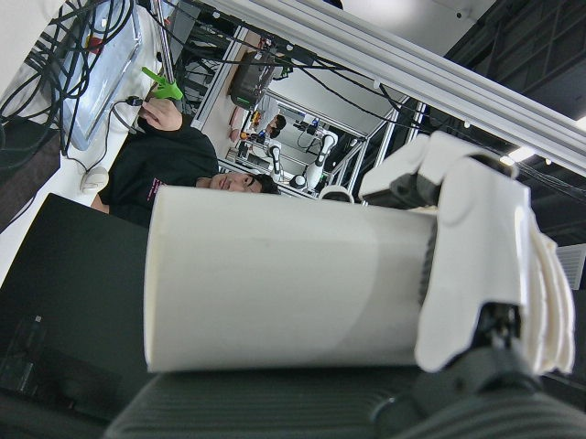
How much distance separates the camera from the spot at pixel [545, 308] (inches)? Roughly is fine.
4 inches
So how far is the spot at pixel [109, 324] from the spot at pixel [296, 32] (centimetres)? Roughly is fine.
48 centimetres
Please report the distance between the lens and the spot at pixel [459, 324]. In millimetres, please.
89 millimetres
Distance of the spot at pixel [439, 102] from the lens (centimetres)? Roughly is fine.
59 centimetres
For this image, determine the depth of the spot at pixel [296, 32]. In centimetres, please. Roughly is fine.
56 centimetres
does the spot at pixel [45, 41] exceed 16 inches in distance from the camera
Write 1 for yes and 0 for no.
1
